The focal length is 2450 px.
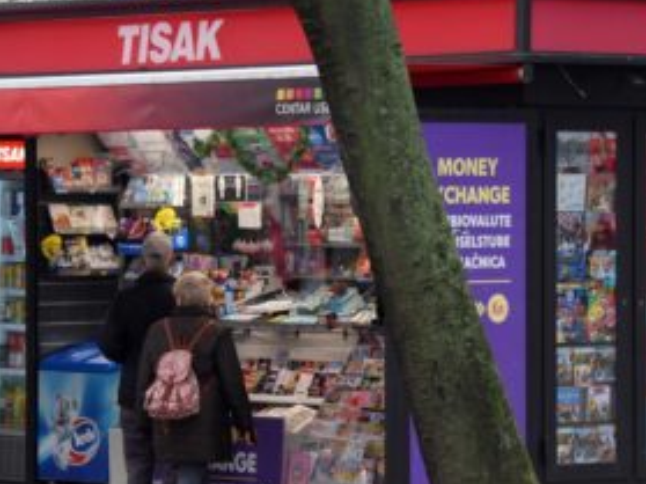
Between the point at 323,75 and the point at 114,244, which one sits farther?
the point at 114,244

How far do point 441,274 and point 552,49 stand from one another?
401 cm

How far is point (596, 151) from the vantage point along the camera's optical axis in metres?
13.6

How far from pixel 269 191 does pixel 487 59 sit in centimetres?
236

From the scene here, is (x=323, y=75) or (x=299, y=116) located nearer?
(x=323, y=75)

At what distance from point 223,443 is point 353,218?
5.19 ft

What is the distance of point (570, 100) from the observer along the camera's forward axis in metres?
13.4

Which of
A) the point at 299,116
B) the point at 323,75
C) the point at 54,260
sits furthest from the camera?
the point at 54,260

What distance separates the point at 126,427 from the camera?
47.0 ft

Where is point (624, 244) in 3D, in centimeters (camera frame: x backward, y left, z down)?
(-1369, -168, 1)

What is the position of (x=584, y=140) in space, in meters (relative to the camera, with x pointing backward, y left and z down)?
(-13.54, -1.45, -0.56)

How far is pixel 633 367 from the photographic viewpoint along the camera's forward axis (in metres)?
13.7

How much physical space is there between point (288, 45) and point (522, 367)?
2.27 m

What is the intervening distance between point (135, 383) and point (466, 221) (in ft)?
7.74

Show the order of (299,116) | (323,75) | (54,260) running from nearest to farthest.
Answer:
(323,75), (299,116), (54,260)

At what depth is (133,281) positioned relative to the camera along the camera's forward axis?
15244mm

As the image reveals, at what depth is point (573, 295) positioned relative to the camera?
13511 mm

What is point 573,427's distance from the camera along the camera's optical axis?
13.5m

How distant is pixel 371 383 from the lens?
552 inches

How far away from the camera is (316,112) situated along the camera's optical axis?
42.6 ft

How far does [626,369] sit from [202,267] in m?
2.86

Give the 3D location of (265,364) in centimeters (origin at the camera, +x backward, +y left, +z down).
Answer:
(-1471, 35, 74)
